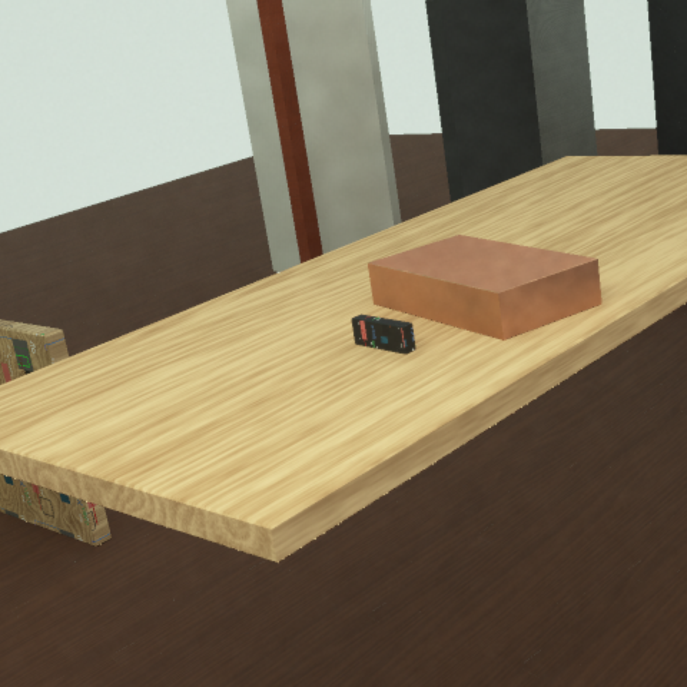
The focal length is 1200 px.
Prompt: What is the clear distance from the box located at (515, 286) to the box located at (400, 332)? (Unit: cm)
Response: 6.5

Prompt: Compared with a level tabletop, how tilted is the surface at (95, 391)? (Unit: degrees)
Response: 0

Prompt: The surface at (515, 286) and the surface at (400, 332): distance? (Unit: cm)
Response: 11.8

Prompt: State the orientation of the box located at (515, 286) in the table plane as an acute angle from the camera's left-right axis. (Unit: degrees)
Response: 58

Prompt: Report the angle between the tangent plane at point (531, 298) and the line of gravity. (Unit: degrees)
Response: 0

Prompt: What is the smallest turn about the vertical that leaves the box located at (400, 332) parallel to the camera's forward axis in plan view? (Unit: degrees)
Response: 39

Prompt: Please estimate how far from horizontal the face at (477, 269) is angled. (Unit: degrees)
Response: 0

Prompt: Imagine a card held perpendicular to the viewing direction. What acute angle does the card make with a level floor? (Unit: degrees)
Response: 72

